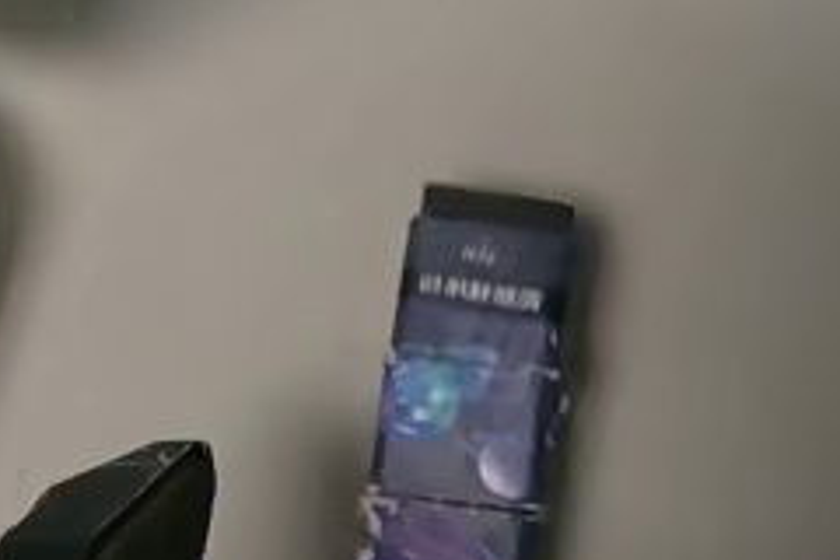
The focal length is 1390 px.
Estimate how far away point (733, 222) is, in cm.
14.1
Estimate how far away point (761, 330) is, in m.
0.140
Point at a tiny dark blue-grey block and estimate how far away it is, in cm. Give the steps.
Pixel: (470, 418)
Edge pixels: (381, 401), (571, 428)
Size in pixels = √((571 − 381)² + (428 − 401)²) = 192 px
Physical size ≈ 1.9 cm
Distance from the camera = focal length × physical size / size in pixels = 1390 × 1.9 / 192 = 13.8 cm
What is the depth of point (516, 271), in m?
0.132
